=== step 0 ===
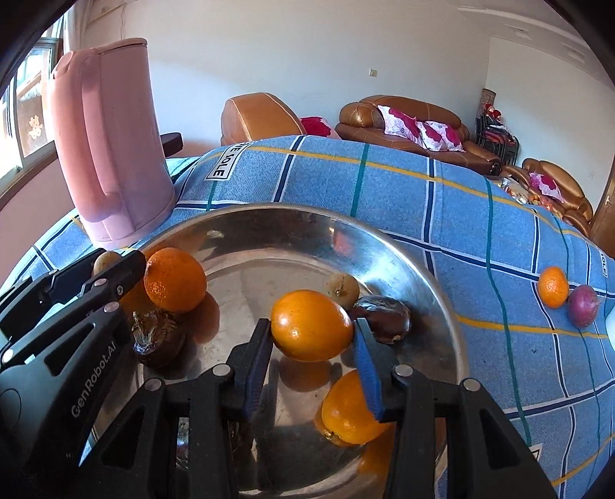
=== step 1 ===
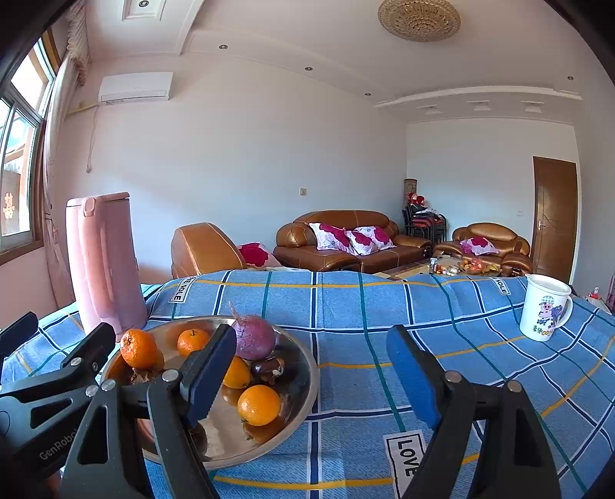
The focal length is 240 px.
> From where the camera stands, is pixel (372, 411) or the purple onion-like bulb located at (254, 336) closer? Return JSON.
{"result": "pixel (372, 411)"}
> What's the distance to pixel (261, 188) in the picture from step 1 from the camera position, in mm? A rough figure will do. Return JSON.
{"result_mm": 2555}
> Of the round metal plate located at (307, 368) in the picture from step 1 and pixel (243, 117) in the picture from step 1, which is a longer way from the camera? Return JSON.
{"result": "pixel (243, 117) in the picture from step 1"}
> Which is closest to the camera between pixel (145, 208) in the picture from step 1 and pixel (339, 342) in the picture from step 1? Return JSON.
{"result": "pixel (339, 342) in the picture from step 1"}
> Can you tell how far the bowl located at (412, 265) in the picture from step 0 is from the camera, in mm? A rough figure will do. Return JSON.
{"result_mm": 148}
